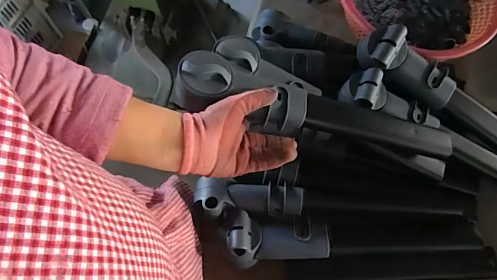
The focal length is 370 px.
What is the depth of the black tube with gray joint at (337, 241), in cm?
53.7
